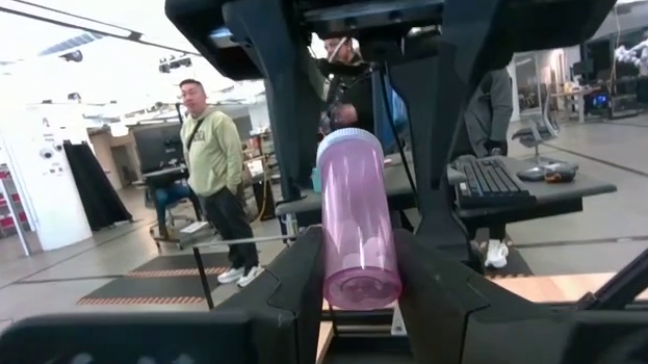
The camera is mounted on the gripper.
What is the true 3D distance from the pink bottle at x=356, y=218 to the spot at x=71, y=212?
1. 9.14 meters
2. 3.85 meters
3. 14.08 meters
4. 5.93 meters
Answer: 4
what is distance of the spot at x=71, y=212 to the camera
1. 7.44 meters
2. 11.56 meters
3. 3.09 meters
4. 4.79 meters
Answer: 4
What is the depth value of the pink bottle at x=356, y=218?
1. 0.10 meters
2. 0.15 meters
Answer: 1
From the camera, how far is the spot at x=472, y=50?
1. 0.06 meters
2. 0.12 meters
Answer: 2
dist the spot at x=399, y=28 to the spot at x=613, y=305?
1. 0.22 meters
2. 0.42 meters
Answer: 2
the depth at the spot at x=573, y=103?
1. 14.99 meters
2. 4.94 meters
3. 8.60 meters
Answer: 2
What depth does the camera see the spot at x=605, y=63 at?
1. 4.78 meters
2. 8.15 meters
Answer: 1
